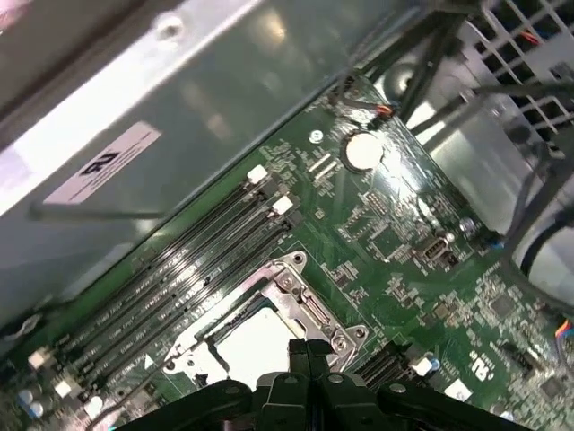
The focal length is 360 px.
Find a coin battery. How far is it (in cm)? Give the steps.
Position in the image: (361, 151)
Edge pixels: (341, 152), (383, 152)
Size in the image = 383 - 341 = 42 px
Real size ≈ 2.3 cm
Distance from the camera = focal length * real size / size in the image = 360 * 2.3 / 42 = 19.7 cm
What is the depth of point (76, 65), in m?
0.05
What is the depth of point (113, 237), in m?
0.15
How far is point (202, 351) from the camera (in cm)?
19.4
